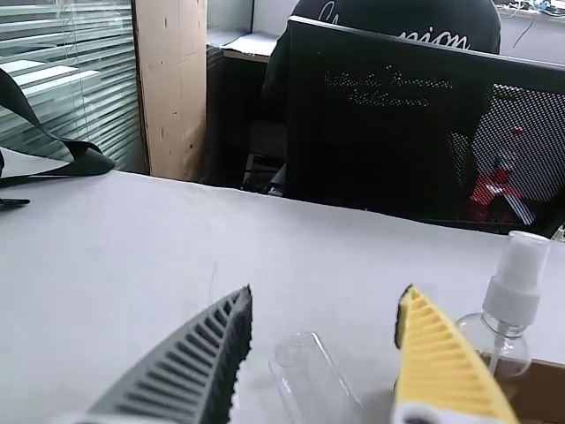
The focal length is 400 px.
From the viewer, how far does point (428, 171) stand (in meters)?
0.666

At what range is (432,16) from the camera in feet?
2.675

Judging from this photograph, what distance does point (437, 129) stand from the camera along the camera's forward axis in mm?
618

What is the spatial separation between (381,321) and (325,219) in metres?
0.182

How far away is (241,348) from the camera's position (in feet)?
0.356

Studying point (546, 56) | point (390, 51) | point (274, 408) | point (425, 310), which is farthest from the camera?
point (546, 56)

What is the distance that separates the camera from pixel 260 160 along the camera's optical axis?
2318 millimetres

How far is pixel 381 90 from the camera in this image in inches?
22.96

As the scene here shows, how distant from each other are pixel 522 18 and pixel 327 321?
3.026 meters

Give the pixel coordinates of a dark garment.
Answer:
(389, 23)

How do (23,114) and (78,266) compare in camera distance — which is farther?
(23,114)

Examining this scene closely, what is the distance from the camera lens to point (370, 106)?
0.608m

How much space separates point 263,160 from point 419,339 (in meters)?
2.242

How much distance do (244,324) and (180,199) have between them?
43.8 centimetres

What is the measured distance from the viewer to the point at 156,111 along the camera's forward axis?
1.384m

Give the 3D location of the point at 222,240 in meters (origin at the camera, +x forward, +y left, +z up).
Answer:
(0.453, 0.070, -0.031)

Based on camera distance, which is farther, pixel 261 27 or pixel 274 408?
pixel 261 27

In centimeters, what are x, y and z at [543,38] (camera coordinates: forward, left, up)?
(255.0, -166.9, 112.5)
